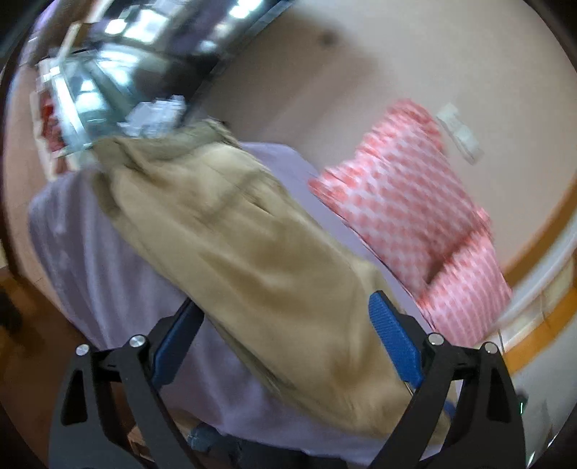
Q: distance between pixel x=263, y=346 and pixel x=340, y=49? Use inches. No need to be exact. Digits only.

31

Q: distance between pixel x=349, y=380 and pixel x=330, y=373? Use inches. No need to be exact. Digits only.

1

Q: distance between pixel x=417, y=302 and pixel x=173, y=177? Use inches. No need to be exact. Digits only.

27

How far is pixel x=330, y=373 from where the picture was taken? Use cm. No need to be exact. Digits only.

14

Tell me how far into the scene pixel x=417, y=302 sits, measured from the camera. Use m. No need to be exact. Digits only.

0.57

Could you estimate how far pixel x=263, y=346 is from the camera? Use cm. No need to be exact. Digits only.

12

